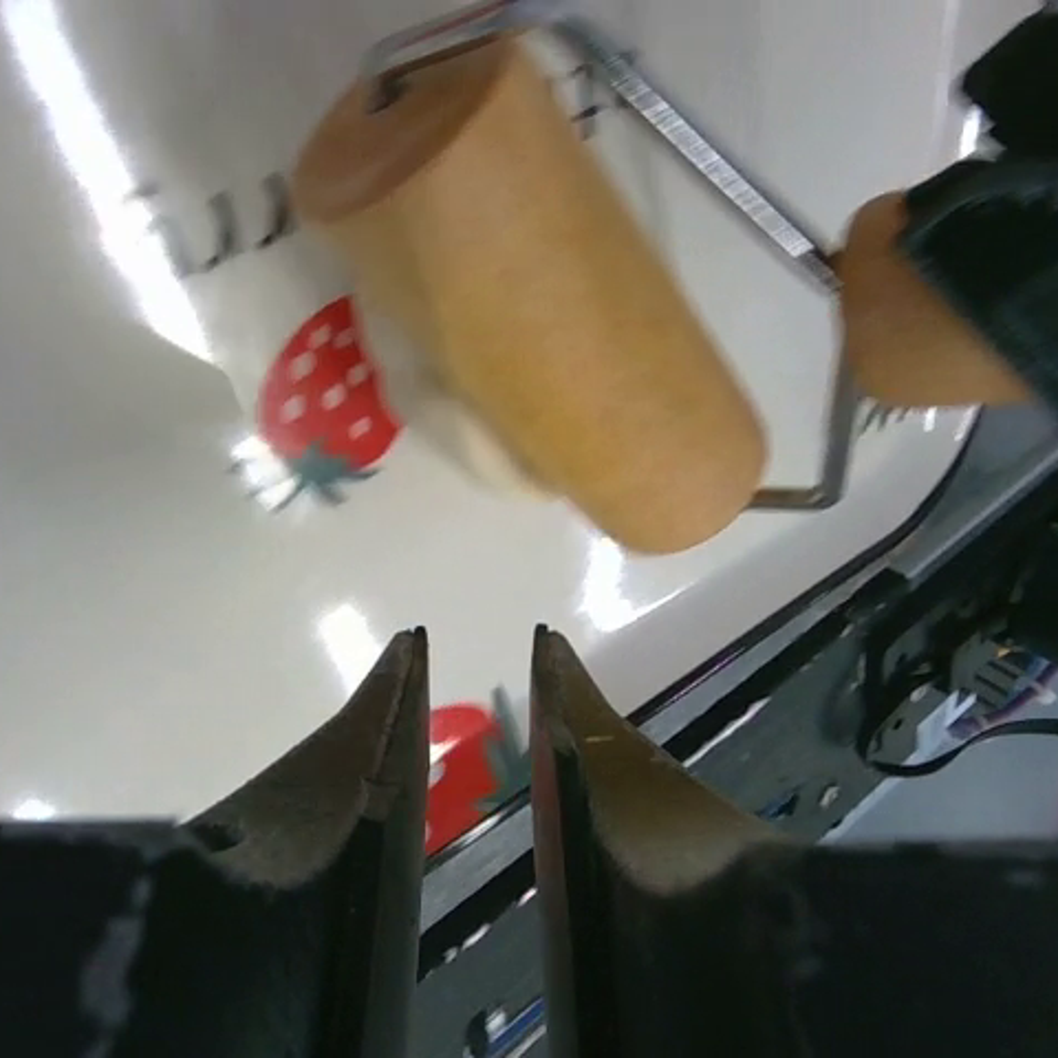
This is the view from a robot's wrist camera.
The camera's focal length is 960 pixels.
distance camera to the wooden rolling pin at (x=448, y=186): 0.123 metres
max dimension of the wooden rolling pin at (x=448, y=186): 0.090 metres
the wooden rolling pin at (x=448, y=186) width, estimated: 0.037 metres
